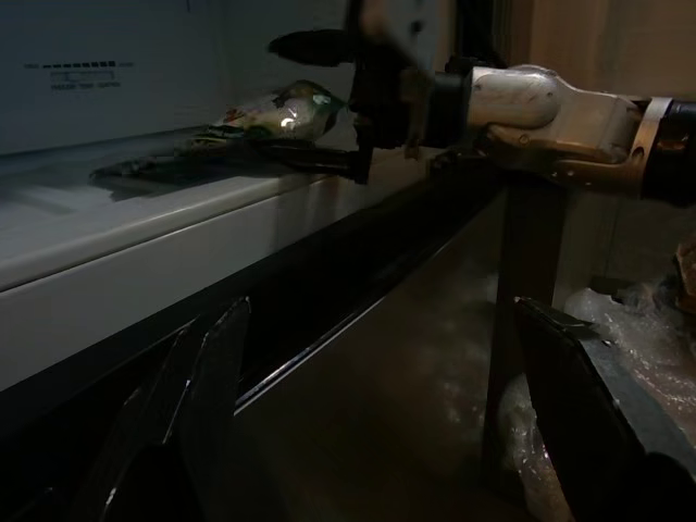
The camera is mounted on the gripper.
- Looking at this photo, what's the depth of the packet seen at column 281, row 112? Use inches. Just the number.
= 13.1
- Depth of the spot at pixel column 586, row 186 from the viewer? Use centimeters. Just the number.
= 27.7
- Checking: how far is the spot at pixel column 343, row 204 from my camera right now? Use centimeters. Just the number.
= 32.9
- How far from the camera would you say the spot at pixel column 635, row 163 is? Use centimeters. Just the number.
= 25.5
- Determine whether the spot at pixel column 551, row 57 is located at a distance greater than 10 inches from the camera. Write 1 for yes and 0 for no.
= 1
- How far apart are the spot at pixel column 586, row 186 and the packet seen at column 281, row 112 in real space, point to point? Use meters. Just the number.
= 0.217
